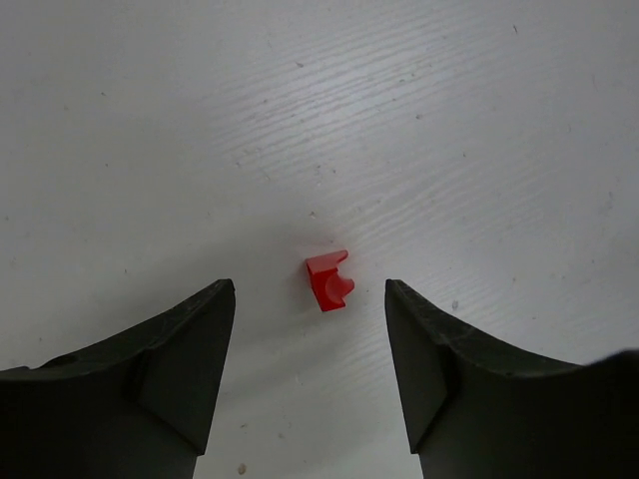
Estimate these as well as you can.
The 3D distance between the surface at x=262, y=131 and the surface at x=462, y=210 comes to 10 centimeters.
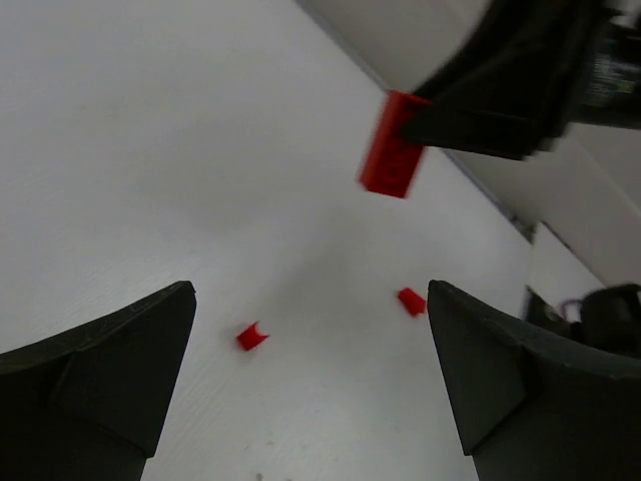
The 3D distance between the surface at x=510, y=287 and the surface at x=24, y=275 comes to 59 centimeters.
